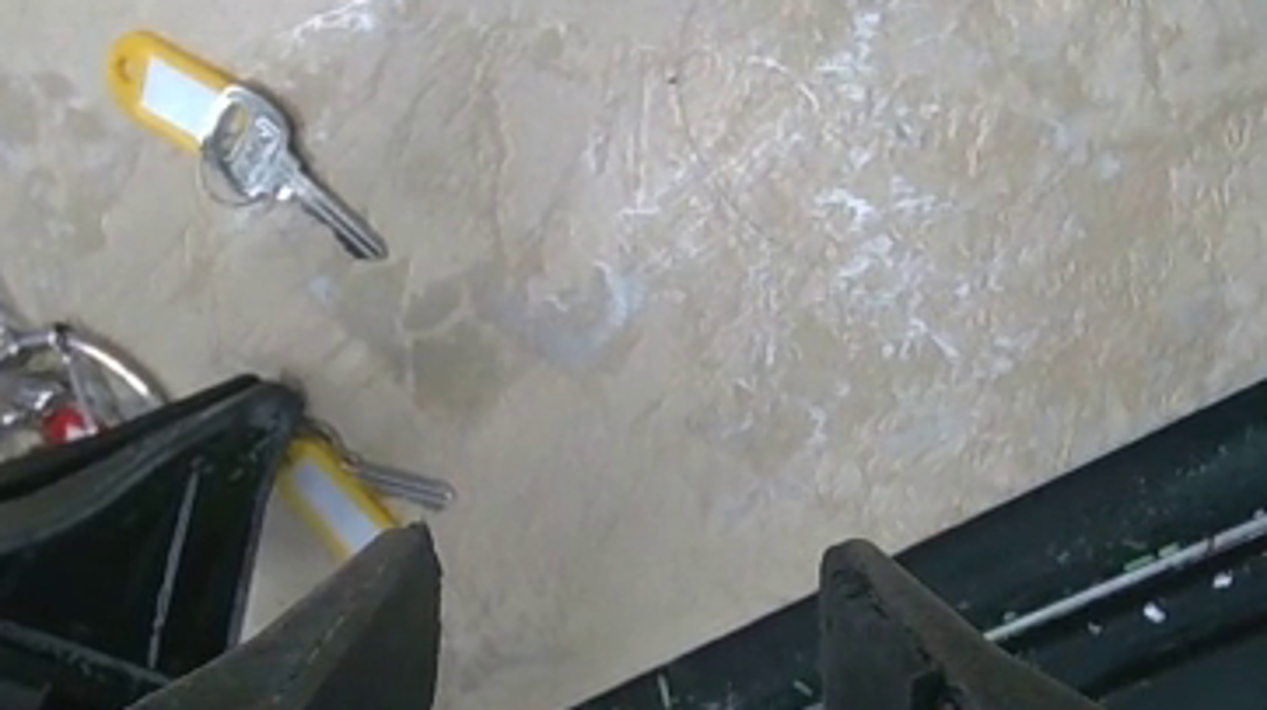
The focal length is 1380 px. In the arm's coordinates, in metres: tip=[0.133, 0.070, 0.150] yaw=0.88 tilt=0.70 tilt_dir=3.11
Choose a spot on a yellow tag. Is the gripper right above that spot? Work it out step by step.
Yellow tag: at (166, 85)
Spot straight below the gripper: (966, 282)
Error right in the picture ≈ -0.198 m
Error up in the picture ≈ 0.029 m
Picture right, in the arm's axes = (cos(yaw), sin(yaw)) = (cos(0.88), sin(0.88)) = (0.637, 0.771)
Picture up, in the arm's axes = (-sin(yaw), cos(yaw)) = (-0.771, 0.637)
Move = error right · picture right + error up · picture up = -0.198 · (0.637, 0.771) + 0.029 · (-0.771, 0.637) = (-0.148, -0.134) m
New position = tip + move = (0.133, 0.070) + (-0.148, -0.134) = (-0.015, -0.064) m
Distance to move = √((-0.148)² + (-0.134)²) = 0.200 m
Lined up (within 0.02 m)? 0.200 ≥ 0.02, so no
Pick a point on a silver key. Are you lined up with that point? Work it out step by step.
Silver key: at (250, 155)
Spot straight below the gripper: (966, 282)
Error right in the picture ≈ -0.174 m
Error up in the picture ≈ 0.014 m
Picture right, in the arm's axes = (cos(yaw), sin(yaw)) = (cos(0.88), sin(0.88)) = (0.637, 0.771)
Picture up, in the arm's axes = (-sin(yaw), cos(yaw)) = (-0.771, 0.637)
Move = error right · picture right + error up · picture up = -0.174 · (0.637, 0.771) + 0.014 · (-0.771, 0.637) = (-0.122, -0.125) m
New position = tip + move = (0.133, 0.070) + (-0.122, -0.125) = (0.011, -0.055) m
Distance to move = √((-0.122)² + (-0.125)²) = 0.175 m
Lined up (within 0.02 m)? 0.175 ≥ 0.02, so no
